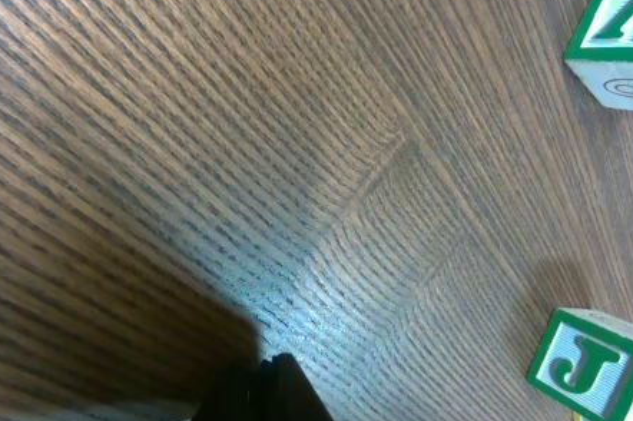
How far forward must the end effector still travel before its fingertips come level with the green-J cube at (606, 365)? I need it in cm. I'd say 4 cm.
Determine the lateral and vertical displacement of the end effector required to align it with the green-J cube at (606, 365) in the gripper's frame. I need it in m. Move the gripper 0.11 m right and 0.03 m down.
